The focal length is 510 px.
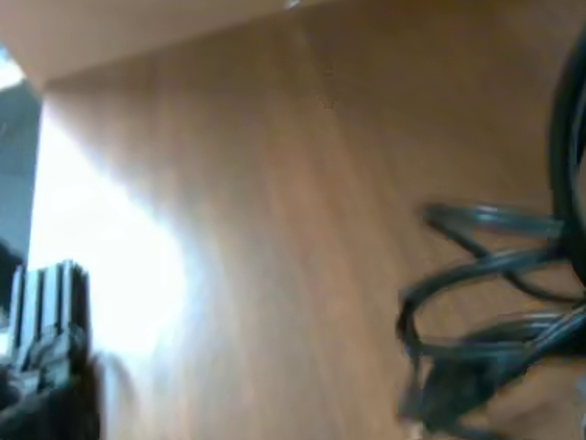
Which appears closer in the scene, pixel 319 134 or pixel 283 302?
pixel 283 302

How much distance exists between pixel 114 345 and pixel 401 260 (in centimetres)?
29.2

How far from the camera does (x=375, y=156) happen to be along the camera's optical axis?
0.58m

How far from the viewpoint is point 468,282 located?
1.533 ft

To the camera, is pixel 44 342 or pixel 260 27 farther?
pixel 260 27

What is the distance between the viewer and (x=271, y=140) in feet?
2.05

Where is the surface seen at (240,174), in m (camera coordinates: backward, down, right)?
(-0.603, -0.053, -0.060)

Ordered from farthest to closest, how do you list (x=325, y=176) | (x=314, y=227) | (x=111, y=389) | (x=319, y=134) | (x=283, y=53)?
(x=283, y=53) > (x=319, y=134) > (x=325, y=176) > (x=314, y=227) > (x=111, y=389)

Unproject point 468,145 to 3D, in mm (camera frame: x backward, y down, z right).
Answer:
(-563, -86, 203)

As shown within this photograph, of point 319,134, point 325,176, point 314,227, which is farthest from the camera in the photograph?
point 319,134

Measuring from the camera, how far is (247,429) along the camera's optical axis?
0.43 m

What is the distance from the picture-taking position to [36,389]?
465 millimetres

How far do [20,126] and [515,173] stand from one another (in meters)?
2.31

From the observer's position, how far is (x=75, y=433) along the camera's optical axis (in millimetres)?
92

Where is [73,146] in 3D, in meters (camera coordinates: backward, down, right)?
(-0.688, -0.095, -0.283)

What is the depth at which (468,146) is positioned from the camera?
0.56m

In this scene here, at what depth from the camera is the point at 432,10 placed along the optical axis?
720 millimetres

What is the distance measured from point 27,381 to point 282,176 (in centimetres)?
31.9

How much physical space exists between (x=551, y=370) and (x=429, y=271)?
138 mm

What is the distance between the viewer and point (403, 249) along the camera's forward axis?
1.649 ft

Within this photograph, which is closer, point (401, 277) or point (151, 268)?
point (401, 277)

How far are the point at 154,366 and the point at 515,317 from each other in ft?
1.10

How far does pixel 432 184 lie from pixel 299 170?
154mm
